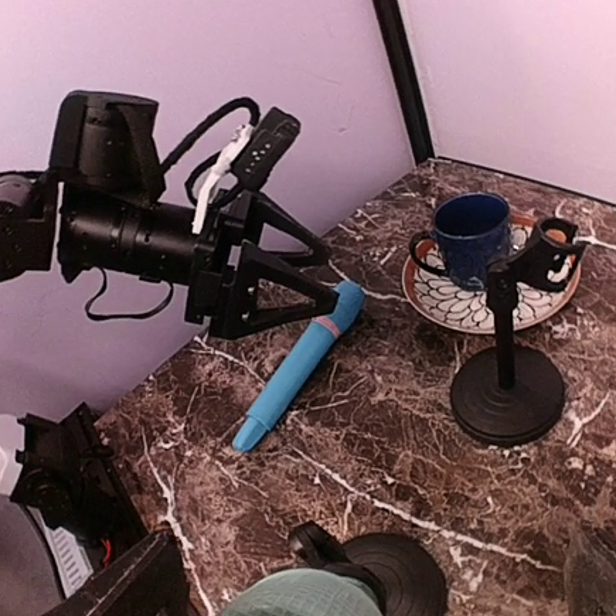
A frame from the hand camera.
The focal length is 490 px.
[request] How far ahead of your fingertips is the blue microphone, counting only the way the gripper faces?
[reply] 37.4 cm.
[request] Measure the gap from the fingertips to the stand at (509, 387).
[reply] 36.6 cm.
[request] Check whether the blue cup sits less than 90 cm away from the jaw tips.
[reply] Yes.
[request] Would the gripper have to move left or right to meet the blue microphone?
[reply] Left.
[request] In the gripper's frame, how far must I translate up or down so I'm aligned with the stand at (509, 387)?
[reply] Down by 16.1 cm.
